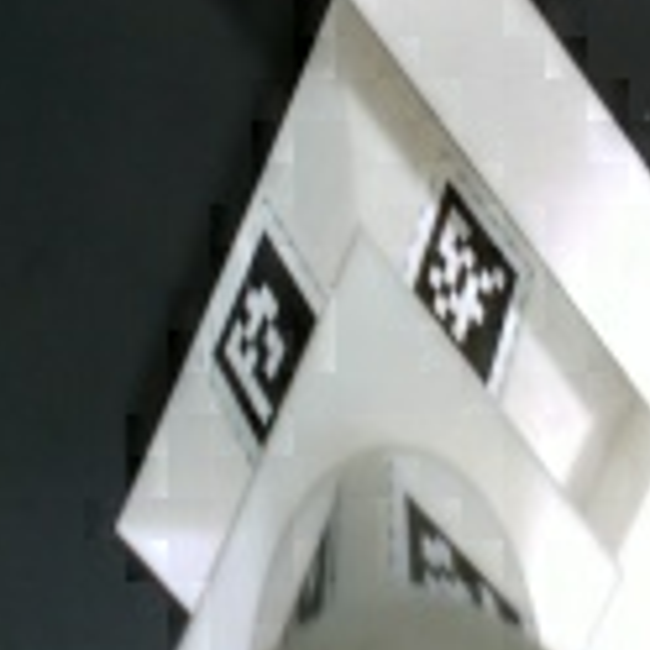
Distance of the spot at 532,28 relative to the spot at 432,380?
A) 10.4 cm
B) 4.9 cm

B) 4.9 cm

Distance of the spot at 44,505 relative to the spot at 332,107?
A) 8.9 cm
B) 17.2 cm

A) 8.9 cm

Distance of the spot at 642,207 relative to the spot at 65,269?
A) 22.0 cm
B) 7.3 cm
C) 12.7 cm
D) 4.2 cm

C) 12.7 cm

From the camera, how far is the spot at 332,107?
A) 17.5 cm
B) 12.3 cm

A) 17.5 cm

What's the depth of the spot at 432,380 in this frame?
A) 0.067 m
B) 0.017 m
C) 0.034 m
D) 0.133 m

D) 0.133 m

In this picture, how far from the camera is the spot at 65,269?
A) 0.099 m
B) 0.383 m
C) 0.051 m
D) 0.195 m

D) 0.195 m

